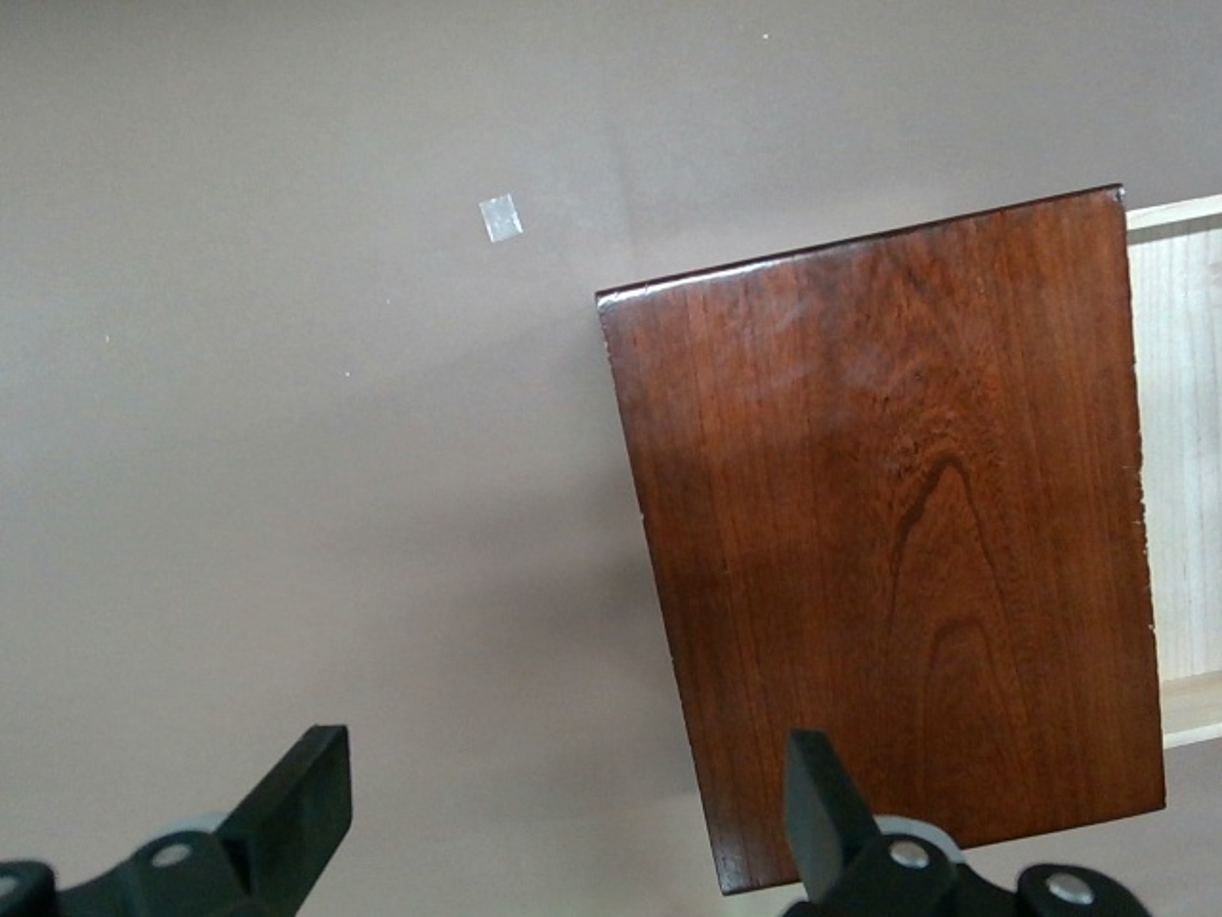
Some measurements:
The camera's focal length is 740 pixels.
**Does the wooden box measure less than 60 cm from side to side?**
Yes.

